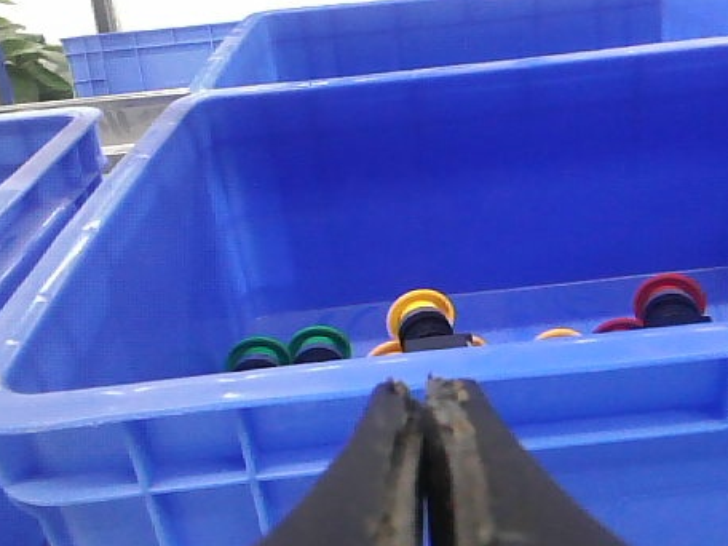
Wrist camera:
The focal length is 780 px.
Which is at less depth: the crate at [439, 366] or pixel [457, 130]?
crate at [439, 366]
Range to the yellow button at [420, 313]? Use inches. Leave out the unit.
16.7
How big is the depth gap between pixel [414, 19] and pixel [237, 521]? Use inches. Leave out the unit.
21.6
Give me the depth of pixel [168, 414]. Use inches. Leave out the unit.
8.1
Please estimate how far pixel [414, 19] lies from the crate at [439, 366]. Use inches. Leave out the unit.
25.0
